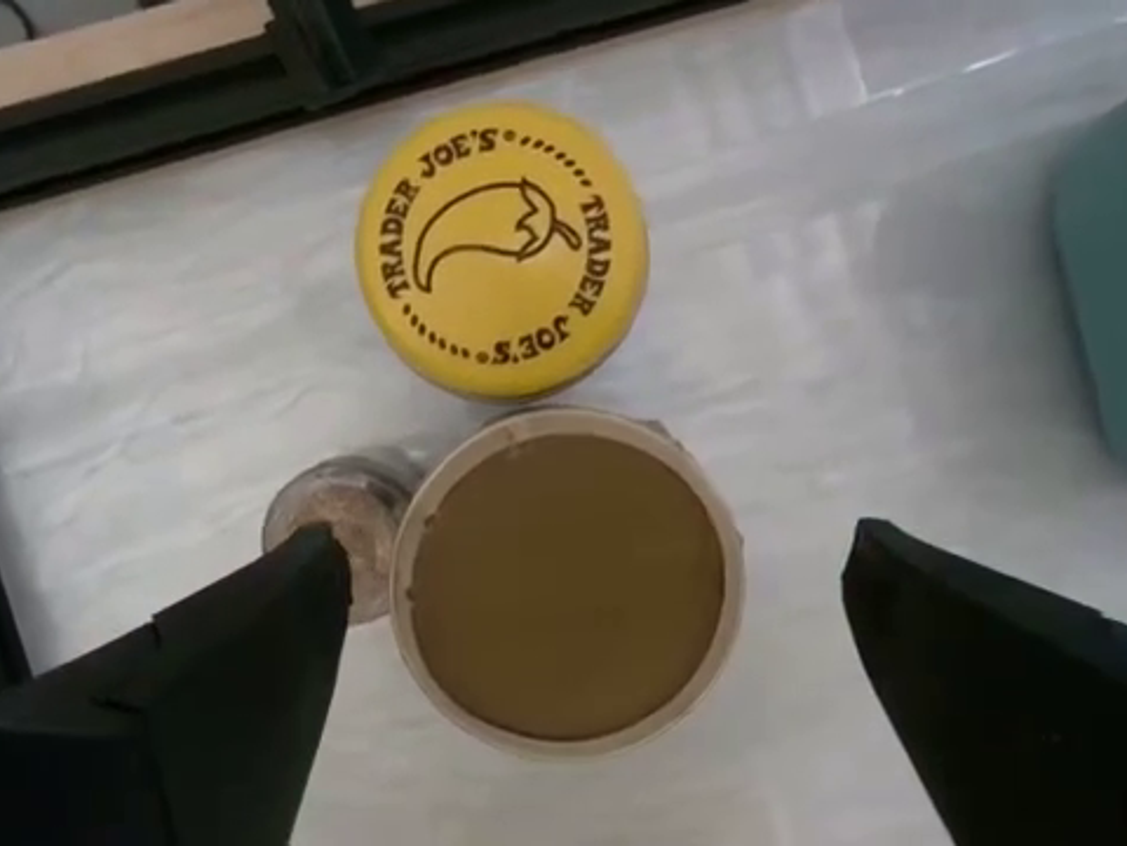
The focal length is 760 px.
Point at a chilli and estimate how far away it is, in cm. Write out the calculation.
Pixel: (501, 247)
Endpoints: (502, 104), (502, 398)
Apparent size = 398 - 104 = 294 px
True size ≈ 4.8 cm
Distance = focal length · true size / apparent size = 760 · 4.8 / 294 = 12.4 cm
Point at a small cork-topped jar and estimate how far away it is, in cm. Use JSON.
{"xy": [332, 504], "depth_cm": 17.8}
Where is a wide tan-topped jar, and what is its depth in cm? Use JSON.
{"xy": [564, 576], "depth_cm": 12.7}
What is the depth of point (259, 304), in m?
0.23
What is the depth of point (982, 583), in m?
0.08
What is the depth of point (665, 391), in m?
0.23
